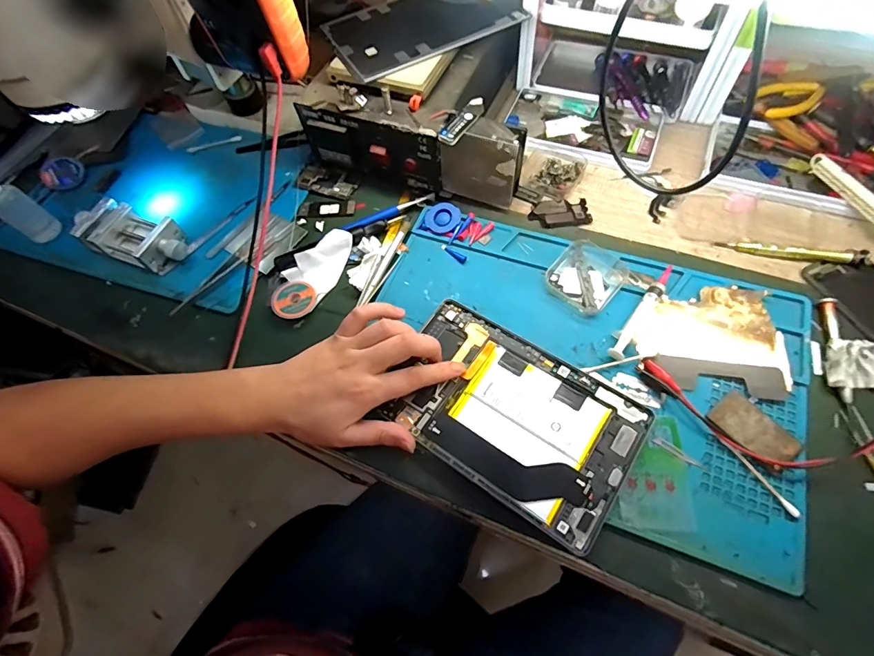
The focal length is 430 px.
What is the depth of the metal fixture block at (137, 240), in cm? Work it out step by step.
Edges: (76, 214), (187, 255)
Physical span: about 13.1 cm
Span in the image = sqrt((187 - 76)^2 + (255 - 214)^2) = 118 px
Distance from the camera = focal length * physical span / span in the image = 430 * 13.1 / 118 = 47.7 cm
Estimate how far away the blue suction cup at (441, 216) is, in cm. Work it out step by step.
Edges: (422, 218), (461, 218)
Physical span: about 4.2 cm
Span in the image = 461 - 422 = 39 px
Distance from the camera = focal length * physical span / span in the image = 430 * 4.2 / 39 = 46.3 cm
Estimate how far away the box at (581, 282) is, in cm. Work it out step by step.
Edges: (607, 251), (564, 301)
Physical span: about 6.3 cm
Span in the image = sqrt((607 - 564)^2 + (301 - 251)^2) = 66 px
Distance from the camera = focal length * physical span / span in the image = 430 * 6.3 / 66 = 41.0 cm
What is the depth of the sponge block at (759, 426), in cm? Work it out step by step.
Edges: (719, 400), (793, 460)
Physical span: about 7.6 cm
Span in the image = sqrt((793 - 719)^2 + (460 - 400)^2) = 95 px
Distance from the camera = focal length * physical span / span in the image = 430 * 7.6 / 95 = 34.4 cm
